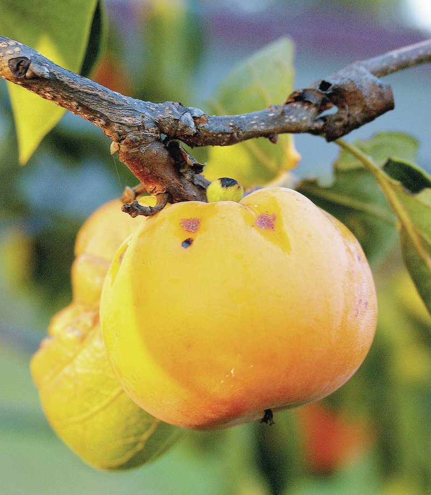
1. Is the large yellow persimmon seen at (236,308)'s width bigger than 20 cm? Return a boolean.
False
2. the depth at the large yellow persimmon seen at (236,308), in cm? Tell me briefly.
The large yellow persimmon seen at (236,308) has a depth from the camera of 22.2 cm.
